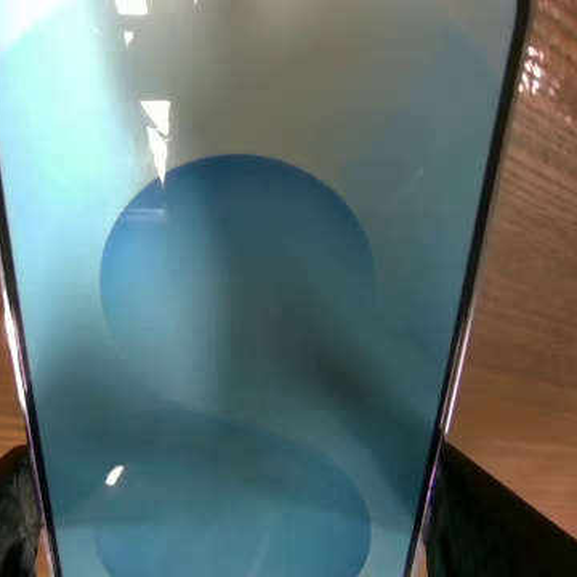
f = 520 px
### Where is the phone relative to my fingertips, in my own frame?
0.2 cm right, 5.8 cm up, 0.3 cm forward.

